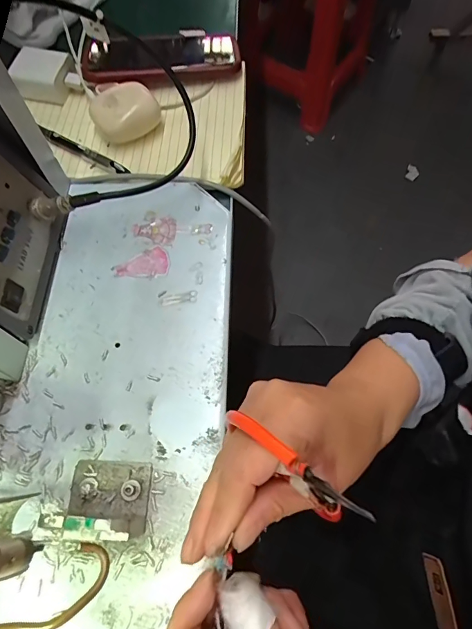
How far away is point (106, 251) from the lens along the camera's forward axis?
12.92 inches

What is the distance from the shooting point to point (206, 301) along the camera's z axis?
12.10 inches

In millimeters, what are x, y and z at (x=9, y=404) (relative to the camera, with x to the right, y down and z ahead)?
(-160, 63, 276)

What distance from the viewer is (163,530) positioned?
0.794 ft

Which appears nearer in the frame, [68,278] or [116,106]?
[68,278]

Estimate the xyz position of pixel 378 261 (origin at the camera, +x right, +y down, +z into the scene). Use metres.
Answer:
(0.478, -0.177, 1.307)

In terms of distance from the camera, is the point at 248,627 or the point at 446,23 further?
the point at 446,23

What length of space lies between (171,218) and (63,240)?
94mm

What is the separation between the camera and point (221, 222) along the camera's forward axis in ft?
1.10

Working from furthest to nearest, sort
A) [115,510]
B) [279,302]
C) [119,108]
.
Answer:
[279,302] → [119,108] → [115,510]

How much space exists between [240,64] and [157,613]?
479mm

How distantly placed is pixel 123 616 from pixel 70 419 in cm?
12.2

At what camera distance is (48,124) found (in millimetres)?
401

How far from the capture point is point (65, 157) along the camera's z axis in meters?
0.38

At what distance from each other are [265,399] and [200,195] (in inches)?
8.36

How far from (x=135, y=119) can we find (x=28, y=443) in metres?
0.30

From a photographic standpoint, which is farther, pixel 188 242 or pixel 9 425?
pixel 188 242

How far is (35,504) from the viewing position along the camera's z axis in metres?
0.25

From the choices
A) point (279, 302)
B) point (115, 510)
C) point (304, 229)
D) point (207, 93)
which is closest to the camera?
point (115, 510)

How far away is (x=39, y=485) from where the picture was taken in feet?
0.84

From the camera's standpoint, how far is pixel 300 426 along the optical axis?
182mm

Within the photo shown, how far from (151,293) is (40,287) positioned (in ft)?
0.28

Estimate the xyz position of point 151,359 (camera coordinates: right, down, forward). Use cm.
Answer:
(-6.2, 3.3, 28.9)
